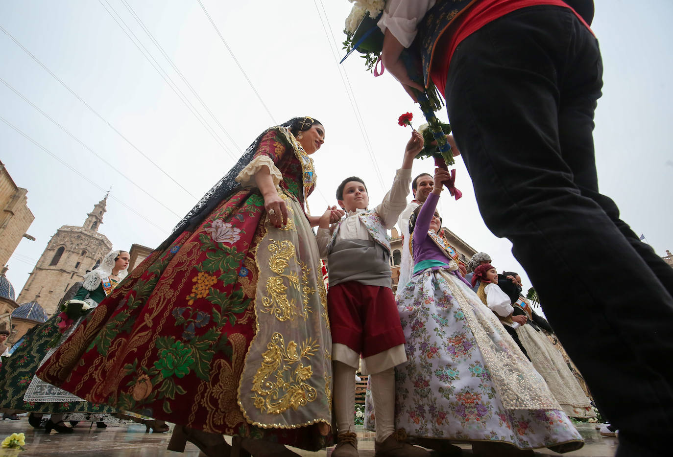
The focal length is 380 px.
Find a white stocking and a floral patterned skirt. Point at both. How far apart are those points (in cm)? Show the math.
White stocking: pixel (383, 402), depth ≈ 150.7 cm
Floral patterned skirt: pixel (213, 332), depth ≈ 113.3 cm
Offset across the image ≈ 66.7 cm
Depth offset = 150.7 − 113.3 = 37.4 cm
Total distance = √(offset across the image² + depth offset²) = √(66.7² + 37.4²) = 76.5 cm
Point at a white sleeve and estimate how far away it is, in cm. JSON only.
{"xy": [395, 198], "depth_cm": 186.7}
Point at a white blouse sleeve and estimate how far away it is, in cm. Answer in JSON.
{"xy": [255, 168], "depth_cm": 153.6}
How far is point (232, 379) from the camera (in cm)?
108.9
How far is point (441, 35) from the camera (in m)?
1.089
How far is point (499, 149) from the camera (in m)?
0.861
